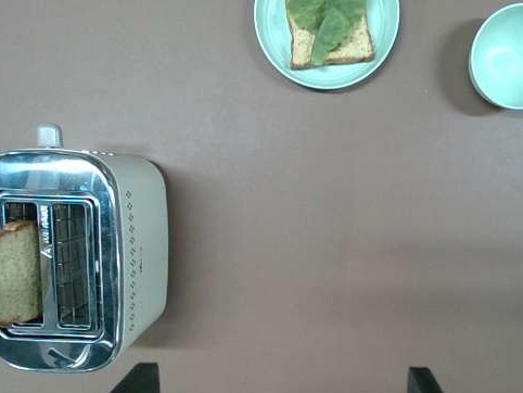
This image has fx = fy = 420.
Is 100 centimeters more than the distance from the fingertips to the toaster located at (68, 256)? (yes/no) Yes
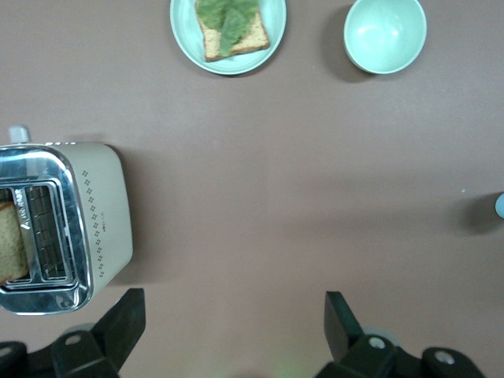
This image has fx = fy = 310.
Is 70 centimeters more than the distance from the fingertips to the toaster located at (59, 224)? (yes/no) Yes
